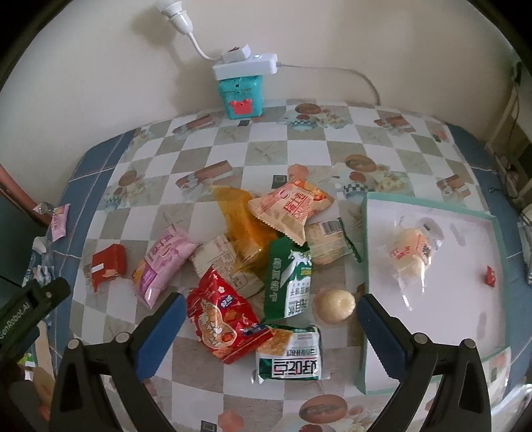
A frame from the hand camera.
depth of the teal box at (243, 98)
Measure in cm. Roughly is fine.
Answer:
about 32 cm
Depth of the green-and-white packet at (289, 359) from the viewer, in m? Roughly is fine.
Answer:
about 0.16 m
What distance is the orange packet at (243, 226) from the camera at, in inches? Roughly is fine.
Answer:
about 8 in
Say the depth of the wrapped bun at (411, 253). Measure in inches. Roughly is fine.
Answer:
about 7 in
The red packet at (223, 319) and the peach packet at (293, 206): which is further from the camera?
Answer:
the peach packet
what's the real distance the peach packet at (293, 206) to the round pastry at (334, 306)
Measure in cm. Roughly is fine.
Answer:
about 10 cm
